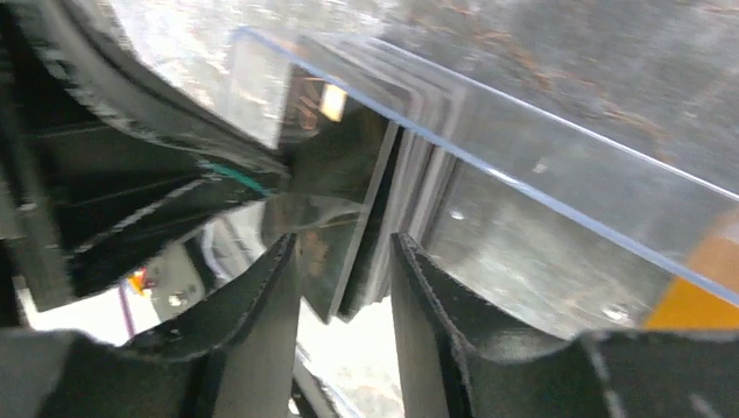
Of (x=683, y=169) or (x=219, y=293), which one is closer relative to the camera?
(x=219, y=293)

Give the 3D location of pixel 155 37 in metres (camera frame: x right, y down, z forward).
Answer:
(-0.144, -0.116, 0.328)

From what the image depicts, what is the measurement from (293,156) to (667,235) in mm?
119

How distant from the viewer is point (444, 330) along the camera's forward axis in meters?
0.079

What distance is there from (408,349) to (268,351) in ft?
0.111

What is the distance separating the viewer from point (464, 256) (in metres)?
0.191

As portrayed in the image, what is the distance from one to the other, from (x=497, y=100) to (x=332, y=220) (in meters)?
0.071

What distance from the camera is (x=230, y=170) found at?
0.155m

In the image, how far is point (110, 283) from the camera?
145mm

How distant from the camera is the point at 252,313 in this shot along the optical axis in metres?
0.086

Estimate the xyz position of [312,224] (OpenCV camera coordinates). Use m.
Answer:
(-0.021, 0.006, 0.188)

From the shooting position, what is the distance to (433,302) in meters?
0.093

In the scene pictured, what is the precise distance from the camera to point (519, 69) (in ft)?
0.531

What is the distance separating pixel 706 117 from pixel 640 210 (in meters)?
0.030

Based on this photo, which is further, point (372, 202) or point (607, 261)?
point (372, 202)

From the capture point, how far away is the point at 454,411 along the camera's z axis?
0.222ft

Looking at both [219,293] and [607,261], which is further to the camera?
[607,261]

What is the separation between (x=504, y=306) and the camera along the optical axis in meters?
0.184

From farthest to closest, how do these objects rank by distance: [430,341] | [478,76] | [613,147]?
[478,76] → [613,147] → [430,341]

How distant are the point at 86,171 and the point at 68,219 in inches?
0.57

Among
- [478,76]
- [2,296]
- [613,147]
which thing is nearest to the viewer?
[2,296]

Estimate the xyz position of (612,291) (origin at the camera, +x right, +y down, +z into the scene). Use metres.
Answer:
(0.073, 0.025, 0.156)

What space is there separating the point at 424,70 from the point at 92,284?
0.132m
